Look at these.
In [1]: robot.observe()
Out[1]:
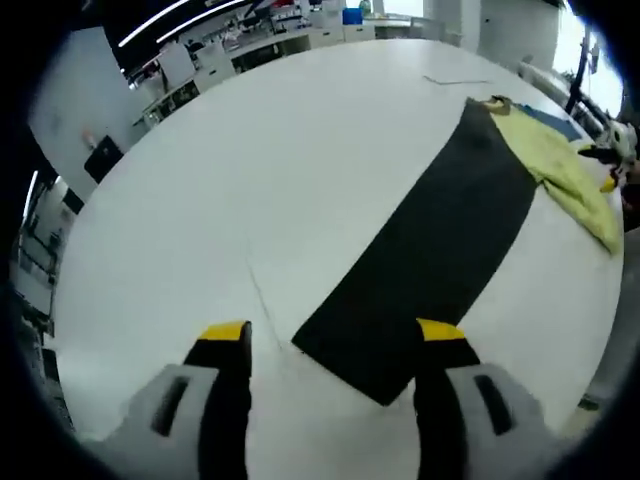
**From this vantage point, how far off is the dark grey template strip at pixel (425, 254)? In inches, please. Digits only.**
6.3

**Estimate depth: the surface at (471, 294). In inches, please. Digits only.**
5.4

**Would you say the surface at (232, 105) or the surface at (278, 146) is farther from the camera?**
surface at (232, 105)

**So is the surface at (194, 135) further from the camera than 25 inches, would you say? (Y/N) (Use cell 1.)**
N

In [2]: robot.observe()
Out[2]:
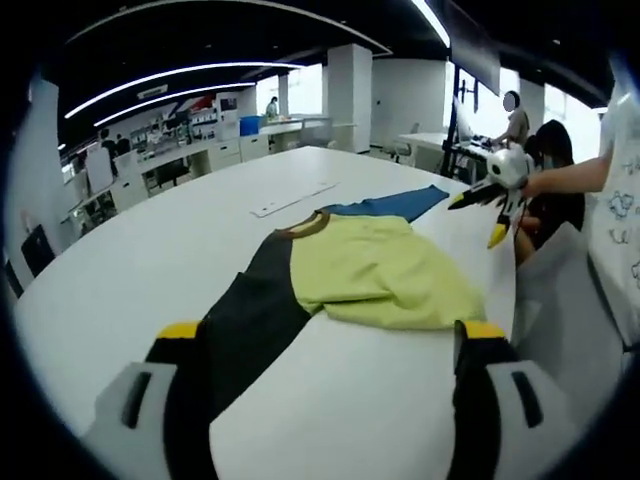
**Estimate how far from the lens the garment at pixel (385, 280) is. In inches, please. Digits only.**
12.2

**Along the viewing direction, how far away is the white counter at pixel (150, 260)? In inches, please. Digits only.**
14.0

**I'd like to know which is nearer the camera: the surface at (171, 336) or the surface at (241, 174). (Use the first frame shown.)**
surface at (171, 336)

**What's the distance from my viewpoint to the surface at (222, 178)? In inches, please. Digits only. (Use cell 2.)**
31.8

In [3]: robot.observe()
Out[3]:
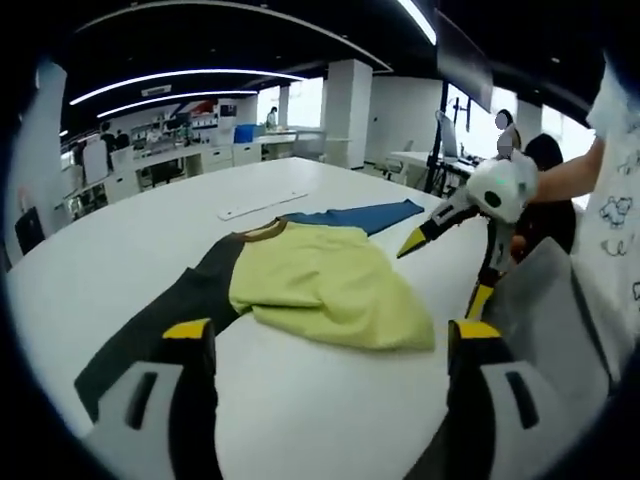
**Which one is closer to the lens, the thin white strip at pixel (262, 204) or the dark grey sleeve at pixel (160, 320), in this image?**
dark grey sleeve

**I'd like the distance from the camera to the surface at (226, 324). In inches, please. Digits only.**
9.4

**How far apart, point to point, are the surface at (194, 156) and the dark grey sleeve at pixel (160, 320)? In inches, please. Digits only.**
99.3

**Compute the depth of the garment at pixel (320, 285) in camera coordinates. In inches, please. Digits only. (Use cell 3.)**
12.0

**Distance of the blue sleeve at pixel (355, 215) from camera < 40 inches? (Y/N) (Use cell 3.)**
Y

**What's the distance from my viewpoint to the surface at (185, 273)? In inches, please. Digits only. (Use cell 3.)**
11.9

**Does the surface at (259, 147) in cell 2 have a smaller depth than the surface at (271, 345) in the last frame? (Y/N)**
N

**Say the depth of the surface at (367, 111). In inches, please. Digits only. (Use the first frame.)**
11.1

